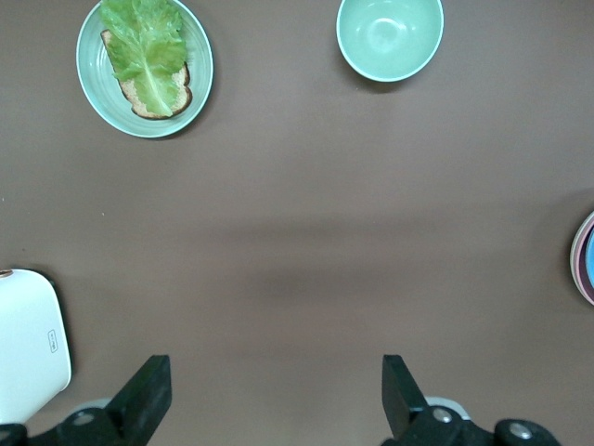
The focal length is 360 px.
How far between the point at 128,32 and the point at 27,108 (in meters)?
0.211

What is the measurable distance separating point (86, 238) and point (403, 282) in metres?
0.521

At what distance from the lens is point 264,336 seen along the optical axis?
609mm

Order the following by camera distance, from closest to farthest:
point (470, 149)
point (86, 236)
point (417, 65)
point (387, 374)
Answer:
1. point (387, 374)
2. point (417, 65)
3. point (470, 149)
4. point (86, 236)

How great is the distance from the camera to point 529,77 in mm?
498

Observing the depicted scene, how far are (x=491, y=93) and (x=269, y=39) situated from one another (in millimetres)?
323

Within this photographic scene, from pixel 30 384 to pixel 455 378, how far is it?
0.676 m

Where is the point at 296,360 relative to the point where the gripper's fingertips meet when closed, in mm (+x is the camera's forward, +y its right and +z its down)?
(451, 4, 167)

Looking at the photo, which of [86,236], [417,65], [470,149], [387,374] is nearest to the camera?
[387,374]

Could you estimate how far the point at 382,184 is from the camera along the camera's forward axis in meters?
0.542

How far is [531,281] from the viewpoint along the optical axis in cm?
56.1

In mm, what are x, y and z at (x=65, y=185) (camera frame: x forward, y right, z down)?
(571, -376, -67)

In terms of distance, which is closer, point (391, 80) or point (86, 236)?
point (391, 80)

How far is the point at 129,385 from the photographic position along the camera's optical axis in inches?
4.87

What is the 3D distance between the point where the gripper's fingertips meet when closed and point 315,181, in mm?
406

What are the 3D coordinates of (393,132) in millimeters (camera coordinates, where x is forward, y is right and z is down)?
(525, 137, -138)

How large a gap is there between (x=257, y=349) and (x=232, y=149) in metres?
0.337

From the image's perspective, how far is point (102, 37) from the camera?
50.5cm

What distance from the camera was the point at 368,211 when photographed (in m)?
0.552

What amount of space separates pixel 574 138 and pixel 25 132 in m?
0.823

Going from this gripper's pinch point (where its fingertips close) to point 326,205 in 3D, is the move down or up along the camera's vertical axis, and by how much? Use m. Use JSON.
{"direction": "up", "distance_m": 0.095}

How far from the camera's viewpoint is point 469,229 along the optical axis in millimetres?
549

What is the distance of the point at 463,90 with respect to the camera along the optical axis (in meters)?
0.507

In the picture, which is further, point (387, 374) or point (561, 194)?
point (561, 194)

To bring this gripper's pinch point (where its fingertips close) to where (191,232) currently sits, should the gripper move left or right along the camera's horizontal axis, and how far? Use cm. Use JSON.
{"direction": "left", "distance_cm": 16.3}

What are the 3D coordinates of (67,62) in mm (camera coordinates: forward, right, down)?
(530, -346, -244)

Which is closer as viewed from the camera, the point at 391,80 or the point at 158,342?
the point at 391,80
